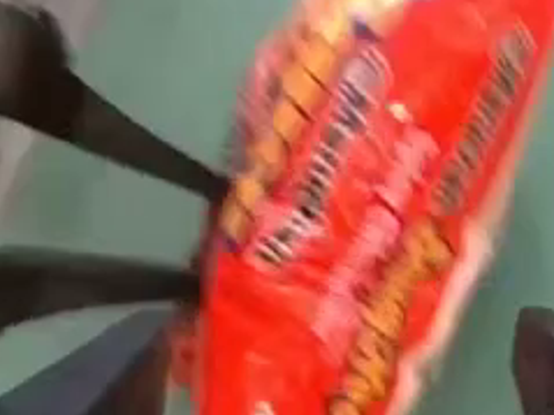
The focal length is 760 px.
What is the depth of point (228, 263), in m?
0.17
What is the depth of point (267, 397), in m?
0.16
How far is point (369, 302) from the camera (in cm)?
15.2
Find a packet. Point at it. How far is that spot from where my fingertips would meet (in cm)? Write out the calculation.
Where the fingertips would meet: at (360, 355), depth: about 10.9 cm
Packet: at (388, 226), depth: about 15.1 cm
Forward = object depth - fingertip depth = 15.1 - 10.9 = 4.2 cm
Right of the fingertips: about 1.0 cm
Down from the fingertips: about -1.8 cm
Distance = sqrt(forward^2 + right^2 + down^2) = sqrt(4.2^2 + 1.0^2 + (-1.8)^2) = 4.7 cm
